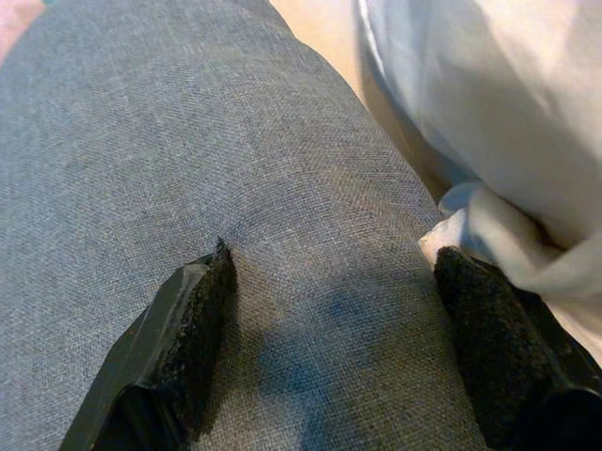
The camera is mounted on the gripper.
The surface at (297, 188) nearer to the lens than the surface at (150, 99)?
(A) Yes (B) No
A
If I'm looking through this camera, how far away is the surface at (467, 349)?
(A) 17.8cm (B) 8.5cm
B
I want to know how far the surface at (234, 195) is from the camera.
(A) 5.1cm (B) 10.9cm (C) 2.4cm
B
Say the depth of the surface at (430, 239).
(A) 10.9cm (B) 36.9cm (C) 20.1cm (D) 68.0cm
A
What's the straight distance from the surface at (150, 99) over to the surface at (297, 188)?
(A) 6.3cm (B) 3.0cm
A
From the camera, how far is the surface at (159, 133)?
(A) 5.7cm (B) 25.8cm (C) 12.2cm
C
